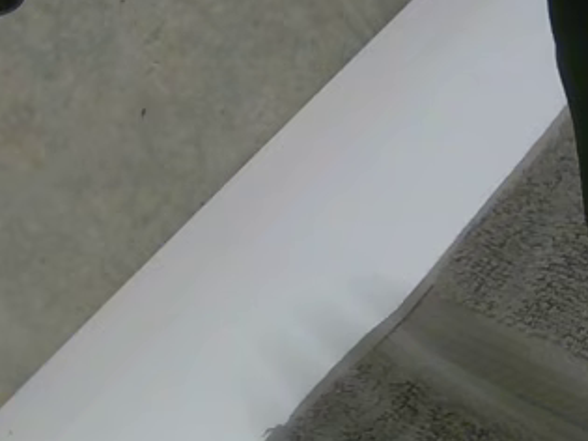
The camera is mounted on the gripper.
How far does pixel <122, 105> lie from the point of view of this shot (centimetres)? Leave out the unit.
64.2
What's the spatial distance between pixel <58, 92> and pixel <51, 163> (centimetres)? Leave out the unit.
6.2
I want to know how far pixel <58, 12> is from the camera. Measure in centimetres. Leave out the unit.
60.8
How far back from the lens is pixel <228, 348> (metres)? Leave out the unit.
0.443
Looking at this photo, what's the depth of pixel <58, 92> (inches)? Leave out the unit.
24.5
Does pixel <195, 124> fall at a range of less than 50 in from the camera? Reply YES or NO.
YES
